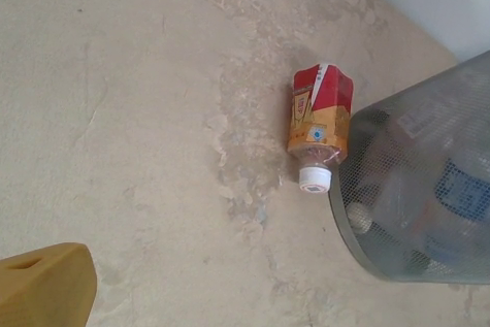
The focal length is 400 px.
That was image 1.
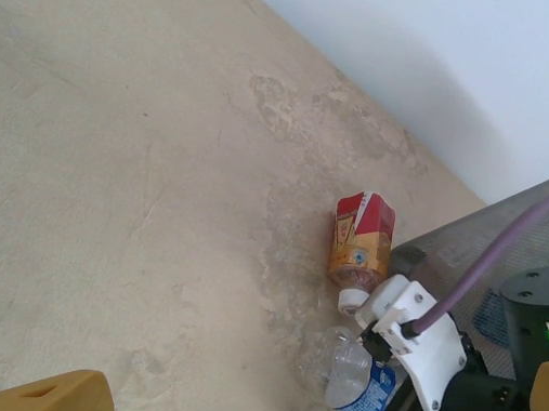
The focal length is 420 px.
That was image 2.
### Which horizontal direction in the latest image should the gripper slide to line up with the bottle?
Right

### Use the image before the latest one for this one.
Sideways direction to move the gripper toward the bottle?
Right

